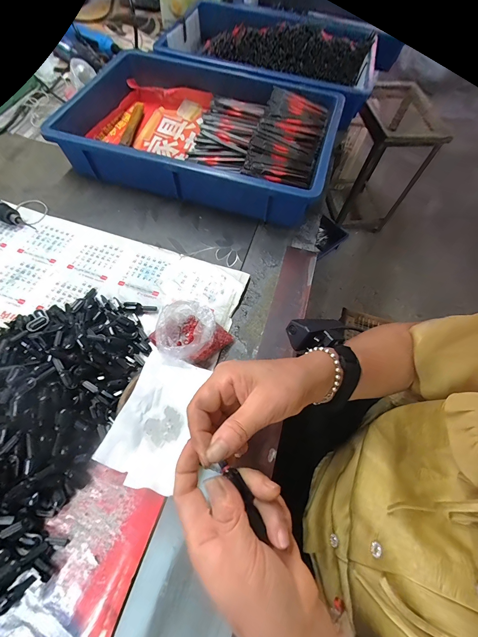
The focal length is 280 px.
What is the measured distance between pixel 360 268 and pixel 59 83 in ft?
4.091

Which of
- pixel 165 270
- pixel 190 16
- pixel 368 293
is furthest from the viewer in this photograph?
pixel 368 293

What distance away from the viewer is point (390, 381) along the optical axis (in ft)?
1.068

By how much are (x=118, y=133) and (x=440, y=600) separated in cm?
76.0

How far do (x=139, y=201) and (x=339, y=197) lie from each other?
123.9 centimetres

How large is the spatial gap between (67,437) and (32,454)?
3.2 centimetres

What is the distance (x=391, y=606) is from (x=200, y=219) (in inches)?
19.24

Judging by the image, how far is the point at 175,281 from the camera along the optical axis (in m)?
0.399

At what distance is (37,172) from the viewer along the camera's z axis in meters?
0.493

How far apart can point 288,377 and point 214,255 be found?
250 millimetres

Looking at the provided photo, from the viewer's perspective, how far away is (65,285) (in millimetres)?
389

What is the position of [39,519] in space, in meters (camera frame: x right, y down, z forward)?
(-0.190, 0.192, 0.265)

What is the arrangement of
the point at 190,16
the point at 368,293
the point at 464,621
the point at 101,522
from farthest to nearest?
the point at 368,293
the point at 190,16
the point at 101,522
the point at 464,621

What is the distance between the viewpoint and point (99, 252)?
0.416 metres

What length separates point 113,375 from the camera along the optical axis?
325 mm

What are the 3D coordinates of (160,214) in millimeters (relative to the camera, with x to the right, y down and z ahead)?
(-131, -173, 461)

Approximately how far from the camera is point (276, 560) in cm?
18.4

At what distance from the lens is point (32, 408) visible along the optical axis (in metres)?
0.274

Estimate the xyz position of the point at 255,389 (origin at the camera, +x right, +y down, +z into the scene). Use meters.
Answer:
(0.014, 0.058, 0.227)

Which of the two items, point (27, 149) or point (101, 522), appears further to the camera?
point (27, 149)

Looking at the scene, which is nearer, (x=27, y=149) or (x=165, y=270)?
(x=165, y=270)

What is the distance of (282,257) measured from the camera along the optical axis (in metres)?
0.425

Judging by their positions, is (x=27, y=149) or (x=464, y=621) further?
(x=27, y=149)
